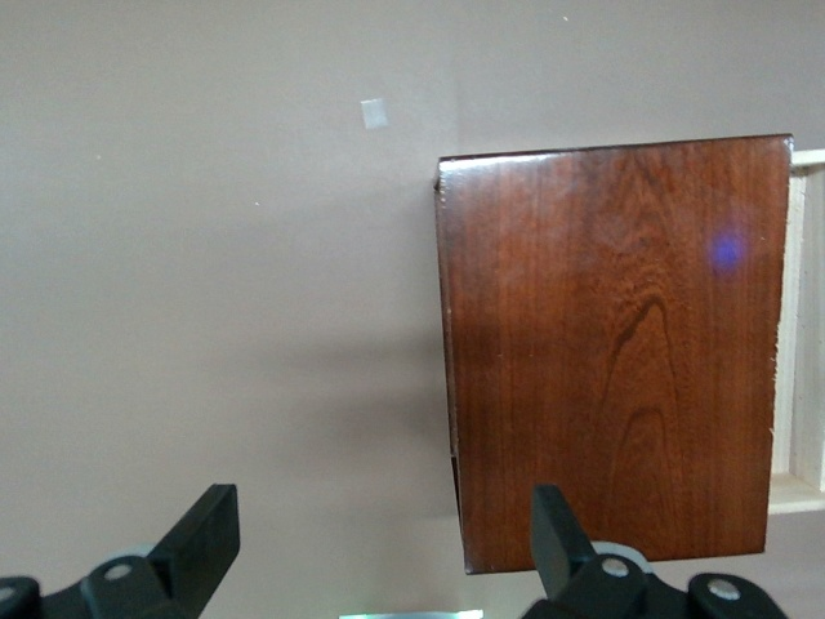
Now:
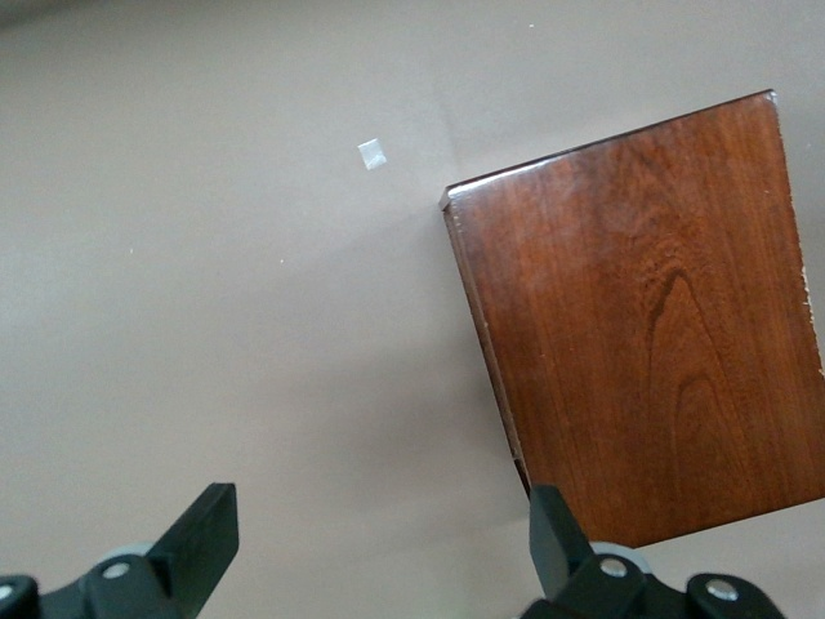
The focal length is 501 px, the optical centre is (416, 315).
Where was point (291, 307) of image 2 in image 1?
[257, 254]
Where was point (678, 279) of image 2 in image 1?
[654, 307]
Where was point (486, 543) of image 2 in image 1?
[406, 534]
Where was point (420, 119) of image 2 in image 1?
[432, 88]
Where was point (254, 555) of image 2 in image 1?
[167, 499]
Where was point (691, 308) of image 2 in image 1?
[660, 340]
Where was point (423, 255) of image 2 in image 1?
[404, 230]
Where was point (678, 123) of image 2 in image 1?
[691, 146]
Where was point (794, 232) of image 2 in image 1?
[779, 285]
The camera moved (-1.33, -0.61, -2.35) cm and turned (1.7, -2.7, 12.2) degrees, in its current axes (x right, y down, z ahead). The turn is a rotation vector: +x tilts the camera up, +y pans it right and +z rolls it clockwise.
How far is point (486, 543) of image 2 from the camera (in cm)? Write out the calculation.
In image 1: (406, 534)
Lens distortion: small
With the camera's turn undone = (406, 534) rotated by (-1.7, 2.7, -12.2) degrees = (478, 547)
Shift in x = 478 − 486 = -8 px, too small to triangulate
Depth ≈ 65.6 cm
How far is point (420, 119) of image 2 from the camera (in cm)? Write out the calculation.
In image 1: (432, 88)
Lens distortion: small
With the camera's turn undone = (432, 88) rotated by (-1.7, 2.7, -12.2) degrees = (409, 105)
Shift in y = 105 − 119 = -14 px
Pixels from centre = 105 − 315 = -210 px
Depth = (focal length × move down − pixels from centre × move ahead) ÷ shift = (501 × (-0.61) − (-210) × (-2.35)) ÷ (-14) = (-305.61 − 493.5) ÷ (-14) = -799.11 ÷ (-14) = 57.1 cm
